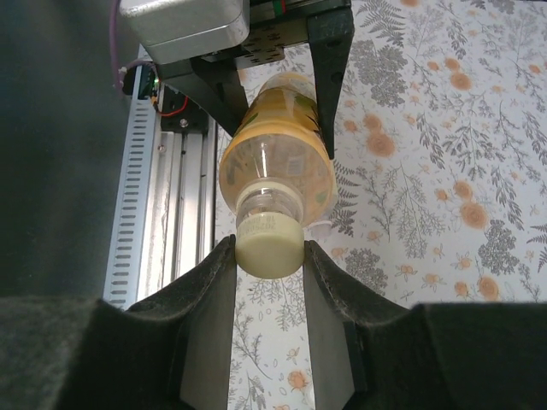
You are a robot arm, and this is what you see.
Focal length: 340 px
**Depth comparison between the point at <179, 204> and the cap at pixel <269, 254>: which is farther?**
point at <179, 204>

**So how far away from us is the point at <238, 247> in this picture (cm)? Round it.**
14

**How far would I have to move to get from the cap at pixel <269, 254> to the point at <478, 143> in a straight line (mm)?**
556

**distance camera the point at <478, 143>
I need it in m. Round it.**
0.55

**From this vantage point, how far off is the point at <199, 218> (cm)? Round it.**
46

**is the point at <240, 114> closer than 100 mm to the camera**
No

